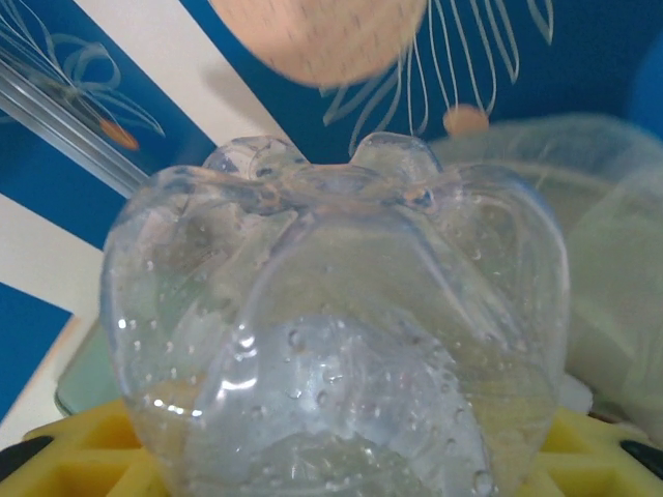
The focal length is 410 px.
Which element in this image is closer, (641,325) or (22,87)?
(641,325)

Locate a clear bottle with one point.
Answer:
(342, 311)

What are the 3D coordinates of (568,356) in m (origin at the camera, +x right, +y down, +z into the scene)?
(0.176, 0.080, 0.297)

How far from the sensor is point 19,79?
54.3 centimetres

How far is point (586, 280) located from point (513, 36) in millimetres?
150

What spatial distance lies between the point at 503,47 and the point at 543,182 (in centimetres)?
11.9

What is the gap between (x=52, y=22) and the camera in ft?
1.343

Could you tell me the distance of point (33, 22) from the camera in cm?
42.4

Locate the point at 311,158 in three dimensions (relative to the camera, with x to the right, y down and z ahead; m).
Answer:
(-0.020, -0.099, 0.449)

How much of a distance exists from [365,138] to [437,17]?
13.8 cm

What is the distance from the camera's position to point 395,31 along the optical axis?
270 millimetres

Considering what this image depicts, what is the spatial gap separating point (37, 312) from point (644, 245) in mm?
738

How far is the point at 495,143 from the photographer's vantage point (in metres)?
0.197

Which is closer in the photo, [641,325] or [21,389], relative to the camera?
[641,325]

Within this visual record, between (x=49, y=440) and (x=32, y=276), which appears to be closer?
(x=49, y=440)

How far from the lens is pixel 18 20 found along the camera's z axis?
431 mm

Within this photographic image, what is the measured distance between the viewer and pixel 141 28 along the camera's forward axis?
365 millimetres

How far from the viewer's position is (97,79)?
0.474 meters
